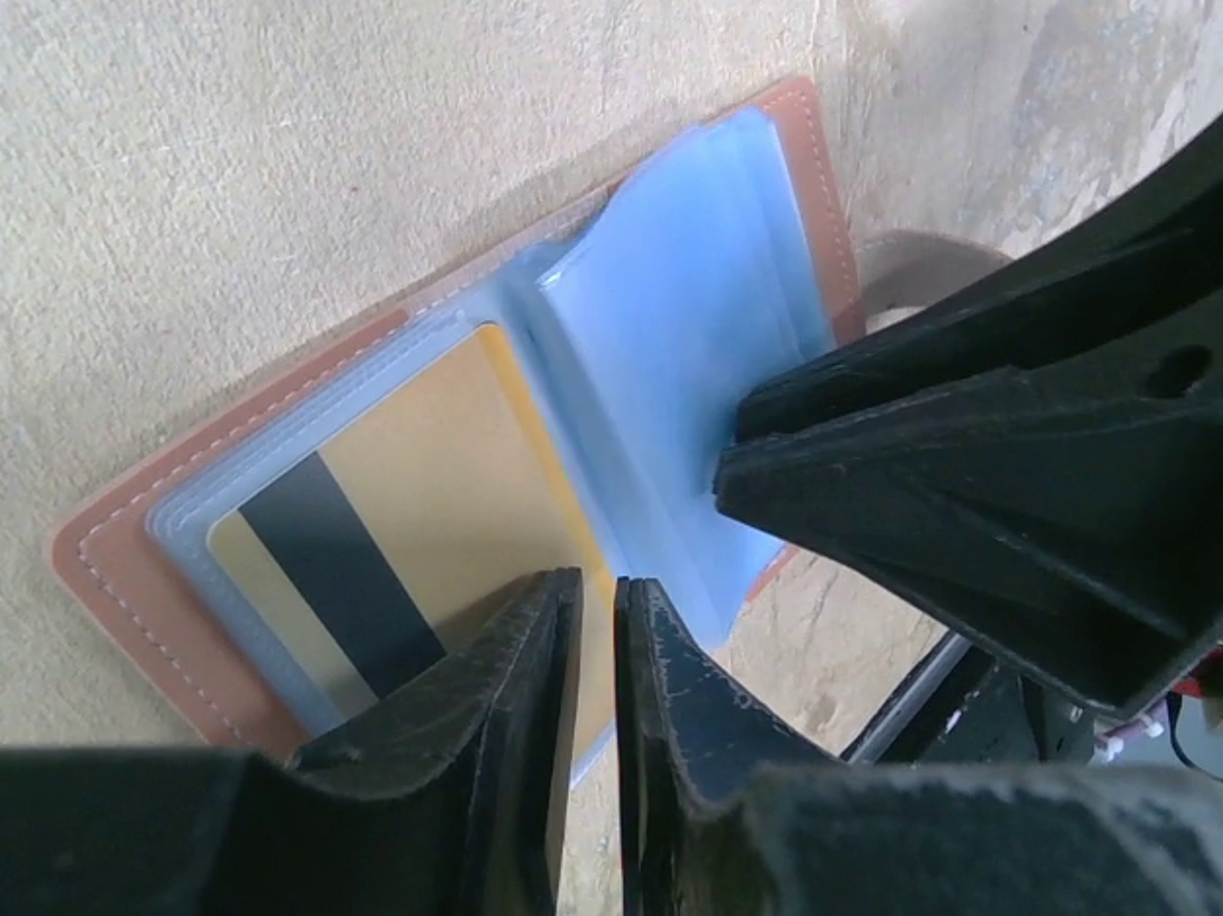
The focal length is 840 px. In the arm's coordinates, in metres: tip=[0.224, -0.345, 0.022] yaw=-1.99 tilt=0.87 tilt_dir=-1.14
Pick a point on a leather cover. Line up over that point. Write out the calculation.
Leather cover: at (110, 563)
Going straight down, the gripper lands at: (540, 564)
Gap right in the picture ≈ -0.070 m
Gap up in the picture ≈ 0.018 m
Picture right, in the arm's axes = (cos(yaw), sin(yaw)) = (cos(-1.99), sin(-1.99)) = (-0.407, -0.913)
Picture up, in the arm's axes = (-sin(yaw), cos(yaw)) = (0.913, -0.407)
Move = gap right * picture right + gap up * picture up = -0.070 * (-0.407, -0.913) + 0.018 * (0.913, -0.407) = (0.045, 0.057) m
Goal = tip + move = (0.224, -0.345) + (0.045, 0.057) = (0.269, -0.288) m
Distance to move = sqrt(0.045^2 + 0.057^2) = 0.073 m
Already lined up (within 0.02 m)? 0.073 >= 0.02, so no
